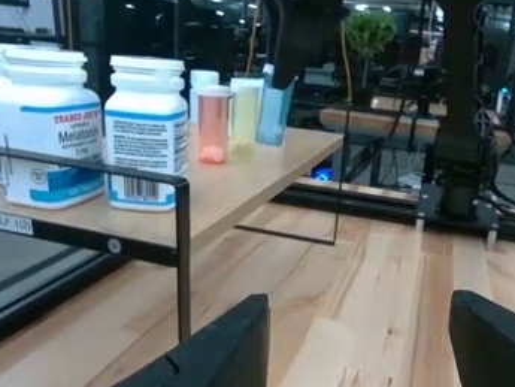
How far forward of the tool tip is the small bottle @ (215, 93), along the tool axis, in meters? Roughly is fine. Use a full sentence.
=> The forward offset of the small bottle @ (215, 93) from the gripper's fingertips along the tool axis is 0.30 m.
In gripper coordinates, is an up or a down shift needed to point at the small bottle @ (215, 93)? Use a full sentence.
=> To aim directly at the small bottle @ (215, 93), the end effector must shift, in its own frame, up.
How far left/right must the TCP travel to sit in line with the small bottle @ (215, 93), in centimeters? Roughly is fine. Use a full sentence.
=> The arm's lateral step to align the jaws with the small bottle @ (215, 93) is 9 cm left.
